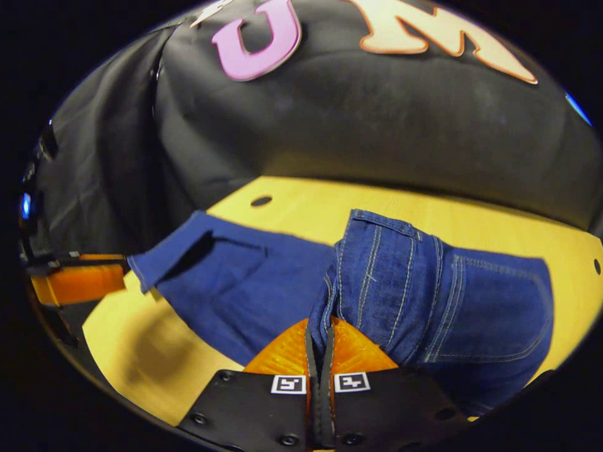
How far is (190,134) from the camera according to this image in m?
0.55

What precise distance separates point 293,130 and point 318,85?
5.98 inches

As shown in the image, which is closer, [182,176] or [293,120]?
[293,120]

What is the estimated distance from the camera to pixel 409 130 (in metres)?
0.31

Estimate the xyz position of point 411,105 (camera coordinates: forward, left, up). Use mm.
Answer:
(272, -200, 263)

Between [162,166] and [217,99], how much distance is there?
0.39 metres

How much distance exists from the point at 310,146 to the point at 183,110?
0.48 m

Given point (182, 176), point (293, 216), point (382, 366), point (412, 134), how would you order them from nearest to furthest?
1. point (382, 366)
2. point (412, 134)
3. point (293, 216)
4. point (182, 176)

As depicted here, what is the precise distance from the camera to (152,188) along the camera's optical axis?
0.70m

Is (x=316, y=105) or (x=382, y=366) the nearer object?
(x=382, y=366)

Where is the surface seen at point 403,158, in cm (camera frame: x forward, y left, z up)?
(37.2, -21.7, 16.9)

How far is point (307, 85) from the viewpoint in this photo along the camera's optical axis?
333mm

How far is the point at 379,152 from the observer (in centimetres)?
39.2

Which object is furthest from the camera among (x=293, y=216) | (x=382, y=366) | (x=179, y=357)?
(x=293, y=216)

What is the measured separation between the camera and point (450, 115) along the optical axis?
0.790 ft

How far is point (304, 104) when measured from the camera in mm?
375

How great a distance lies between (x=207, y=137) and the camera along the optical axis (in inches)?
22.15

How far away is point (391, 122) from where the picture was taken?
322 mm

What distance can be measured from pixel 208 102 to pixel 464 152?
0.69 meters

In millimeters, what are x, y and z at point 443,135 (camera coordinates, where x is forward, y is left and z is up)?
(281, -269, 204)

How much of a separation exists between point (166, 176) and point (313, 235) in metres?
0.71

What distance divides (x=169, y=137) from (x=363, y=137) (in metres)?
0.67

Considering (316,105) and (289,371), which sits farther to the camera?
(316,105)
